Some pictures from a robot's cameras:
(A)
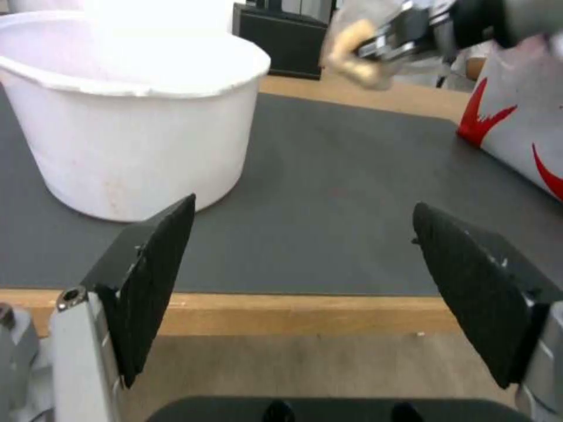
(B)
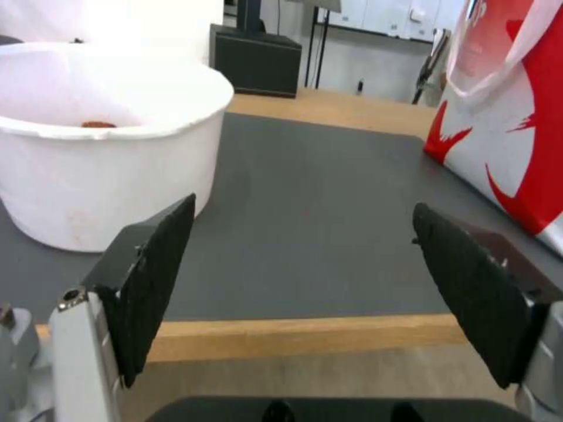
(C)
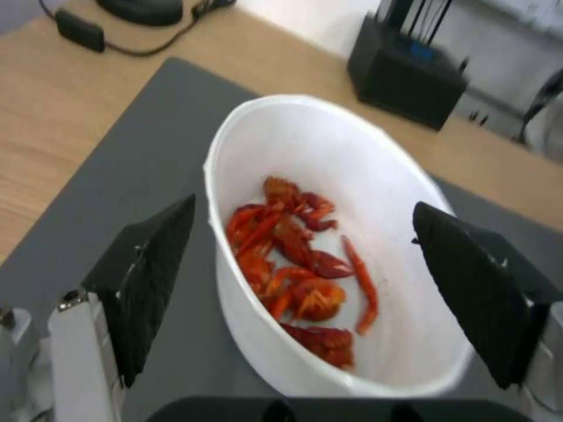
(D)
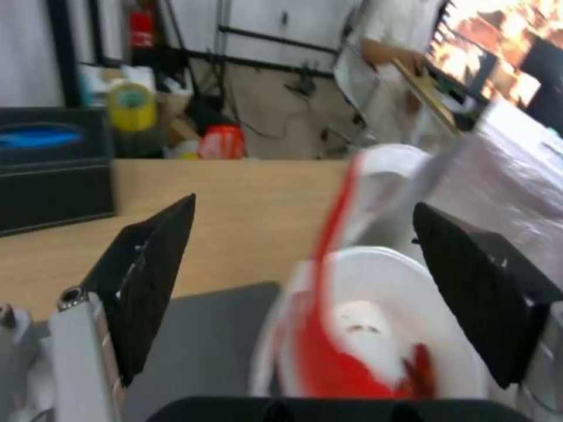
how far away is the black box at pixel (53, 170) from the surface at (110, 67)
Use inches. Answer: About 30.6 inches.
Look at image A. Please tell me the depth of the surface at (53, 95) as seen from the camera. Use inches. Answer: About 6.9 inches.
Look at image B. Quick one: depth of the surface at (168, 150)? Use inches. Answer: About 8.8 inches.
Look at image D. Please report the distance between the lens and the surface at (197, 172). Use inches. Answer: About 24.4 inches.
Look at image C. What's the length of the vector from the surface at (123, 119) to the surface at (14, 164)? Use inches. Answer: About 4.5 inches.
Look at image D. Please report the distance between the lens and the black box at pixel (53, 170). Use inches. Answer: About 15.9 inches.
